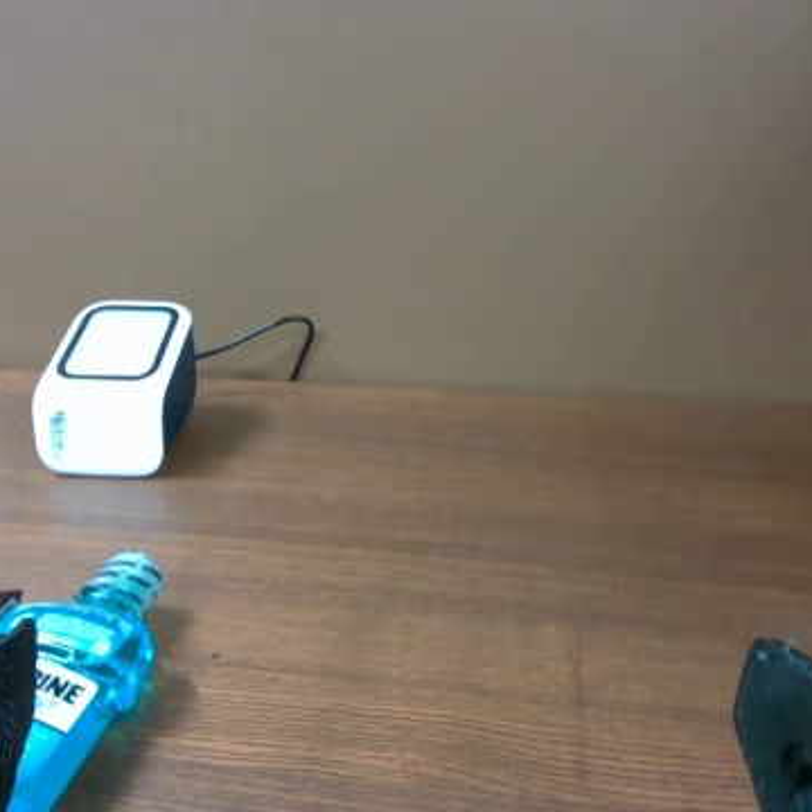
Query: Which side of the image has the bottle seen at (93, 634) in it, right or left?
Result: Left
Query: Going by the picture, should the bottle seen at (93, 634) be shifted right or left to make it more off-centre?
Result: Left
